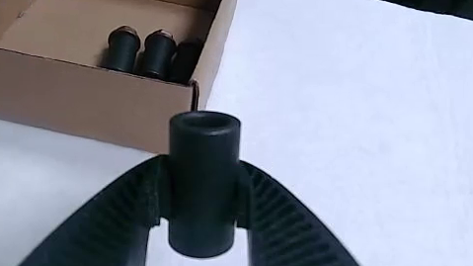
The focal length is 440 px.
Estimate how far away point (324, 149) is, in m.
0.27
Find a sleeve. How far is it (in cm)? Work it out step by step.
Location: (203, 148)
Endpoints: (199, 257), (208, 110)
Size in pixels = √((208 − 199)² + (257 − 110)²) = 147 px
True size ≈ 4.2 cm
Distance from the camera = focal length × true size / size in pixels = 440 × 4.2 / 147 = 12.6 cm
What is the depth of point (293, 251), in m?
0.09
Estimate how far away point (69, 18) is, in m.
0.33
